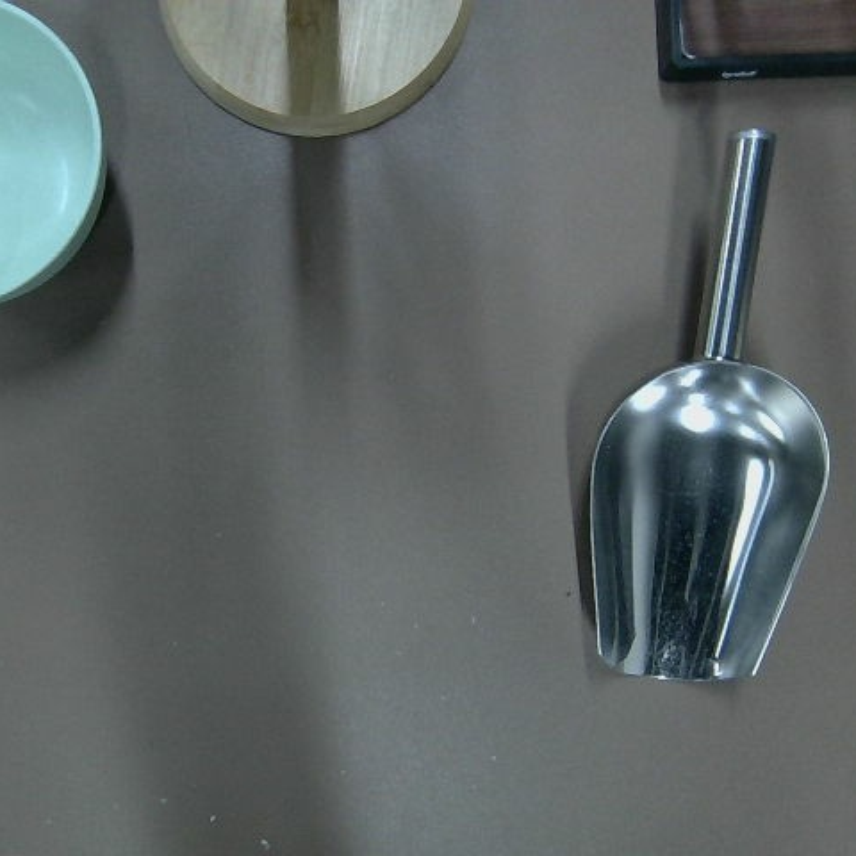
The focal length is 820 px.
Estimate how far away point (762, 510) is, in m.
0.347
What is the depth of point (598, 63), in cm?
38.8
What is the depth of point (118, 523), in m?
0.388
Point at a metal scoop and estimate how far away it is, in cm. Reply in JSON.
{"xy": [714, 455], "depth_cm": 35.0}
